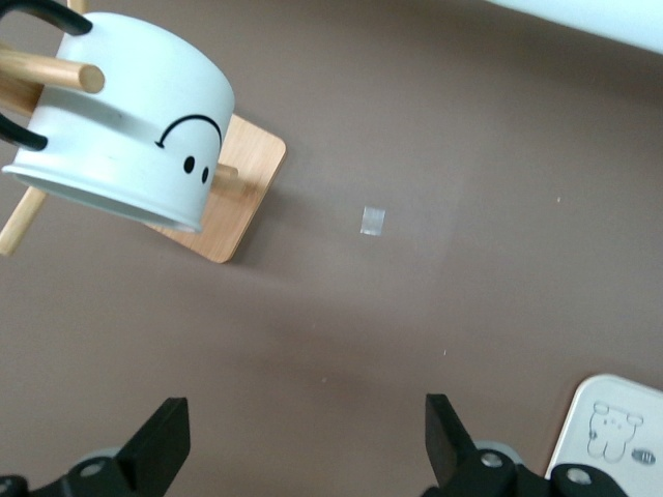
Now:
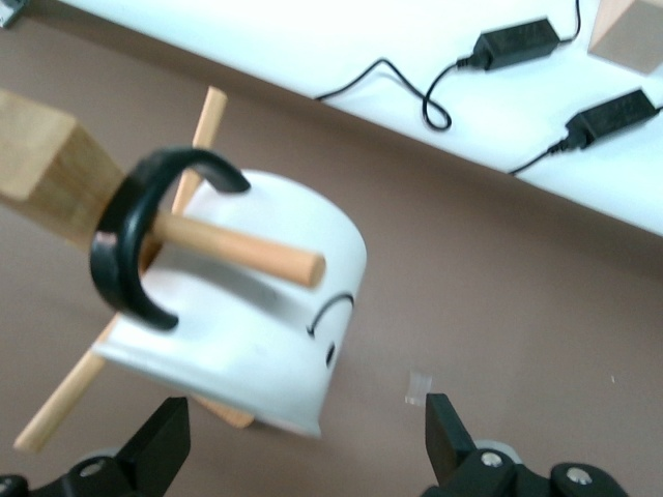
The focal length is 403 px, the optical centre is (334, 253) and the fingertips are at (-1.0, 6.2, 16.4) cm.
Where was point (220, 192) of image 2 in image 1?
[71, 34]
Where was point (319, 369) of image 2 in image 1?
[176, 173]
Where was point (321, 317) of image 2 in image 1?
[169, 133]
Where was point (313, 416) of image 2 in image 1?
[186, 214]
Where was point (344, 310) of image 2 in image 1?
[201, 130]
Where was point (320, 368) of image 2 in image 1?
[177, 173]
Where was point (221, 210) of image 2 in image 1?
[73, 49]
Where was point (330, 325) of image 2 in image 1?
[184, 141]
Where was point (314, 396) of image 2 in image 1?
[176, 194]
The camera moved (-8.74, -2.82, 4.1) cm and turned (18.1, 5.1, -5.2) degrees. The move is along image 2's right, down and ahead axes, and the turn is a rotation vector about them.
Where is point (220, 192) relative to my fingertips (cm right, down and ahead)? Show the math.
Match in image 1: (71, 34)
Lens distortion: small
With the camera's turn undone = (71, 34) rotated by (-18.1, -5.1, 5.2) degrees = (67, 149)
Disparity in x = 67 - 220 = -153 px
Pixels from centre = 67 - 334 = -267 px
Depth = (focal length · move right - pixels from centre · move ahead) / disparity = (403 · (-8.74) - (-267) · 4.1) / (-153) = (-3522.22 - (-1094.7)) / (-153) = -2427.52 / (-153) = 15.9 cm
Right of the camera = (x - centre x) · depth / focal length = (220 - 334) · 15.9 / 403 = -4.5 cm
Down from the camera = (y - centre y) · depth / focal length = (192 - 253) · 15.9 / 403 = -2.4 cm
From the fingertips = (right, down, depth) - fingertips = (-4.5, -2.4, 15.9) - (-1.0, 6.2, 16.4) = (-3.5, -8.6, -0.5) cm
Is that point where the fingertips would close? no
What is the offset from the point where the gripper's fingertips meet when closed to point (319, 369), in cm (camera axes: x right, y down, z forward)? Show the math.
Match in image 1: (176, 173)
Lens distortion: small
With the camera's turn undone = (176, 173) rotated by (-18.1, -5.1, 5.2) degrees = (139, 285)
Disparity in x = 139 - 319 = -180 px
Pixels from centre = 139 - 334 = -195 px
Depth = (focal length · move right - pixels from centre · move ahead) / disparity = (403 · (-8.74) - (-195) · 4.1) / (-180) = (-3522.22 - (-799.5)) / (-180) = -2722.72 / (-180) = 15.1 cm
Right of the camera = (x - centre x) · depth / focal length = (319 - 334) · 15.1 / 403 = -0.6 cm
Down from the camera = (y - centre y) · depth / focal length = (369 - 253) · 15.1 / 403 = 4.3 cm
From the fingertips = (right, down, depth) - fingertips = (-0.6, 4.3, 15.1) - (-1.0, 6.2, 16.4) = (0.4, -1.9, -1.3) cm
Is that point where the fingertips would close? no
